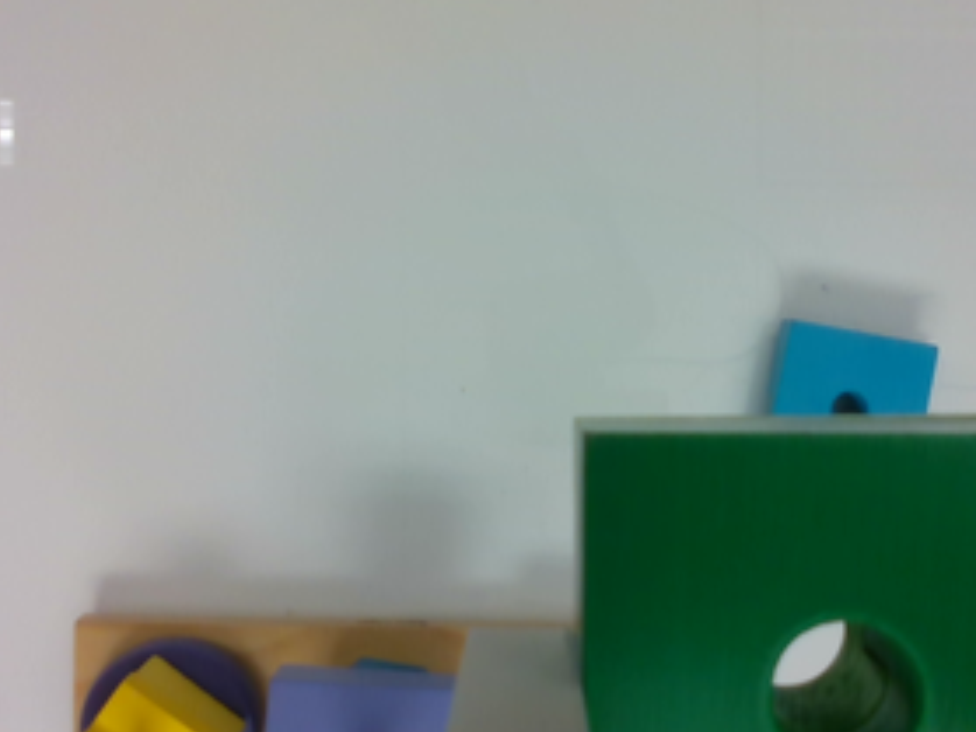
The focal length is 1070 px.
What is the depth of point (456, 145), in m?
0.499
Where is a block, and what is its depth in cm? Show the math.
Position in the image: (830, 373)
Edge pixels: (774, 364), (929, 390)
Size in the image = √((929 - 774)² + (390 - 364)²) = 157 px
Real size ≈ 7.0 cm
Depth = focal length · real size / size in the image = 1070 · 7.0 / 157 = 47.7 cm
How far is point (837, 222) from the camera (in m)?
0.507
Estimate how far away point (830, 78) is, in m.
0.504
